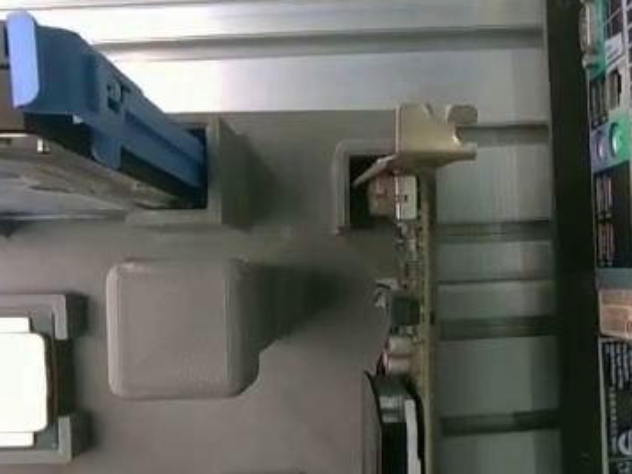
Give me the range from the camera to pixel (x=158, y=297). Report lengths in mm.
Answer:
About 145 millimetres
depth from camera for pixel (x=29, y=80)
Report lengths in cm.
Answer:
About 12.8 centimetres
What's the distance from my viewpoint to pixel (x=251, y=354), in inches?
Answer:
About 6.0 inches
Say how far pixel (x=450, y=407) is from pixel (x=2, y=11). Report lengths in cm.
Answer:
About 24.5 centimetres
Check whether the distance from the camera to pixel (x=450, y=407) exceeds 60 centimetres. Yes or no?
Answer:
No
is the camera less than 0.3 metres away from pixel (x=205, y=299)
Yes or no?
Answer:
Yes
